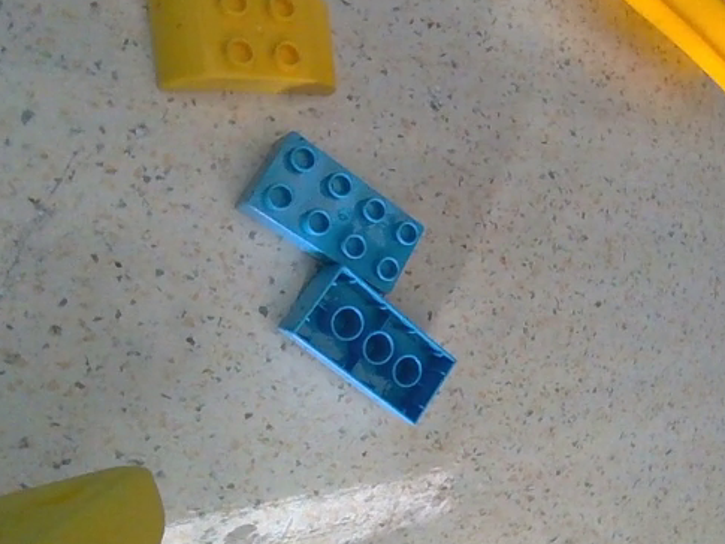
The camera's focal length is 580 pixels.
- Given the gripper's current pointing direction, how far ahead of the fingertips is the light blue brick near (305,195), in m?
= 0.132
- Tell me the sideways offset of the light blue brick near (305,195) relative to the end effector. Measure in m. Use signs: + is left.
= 0.051
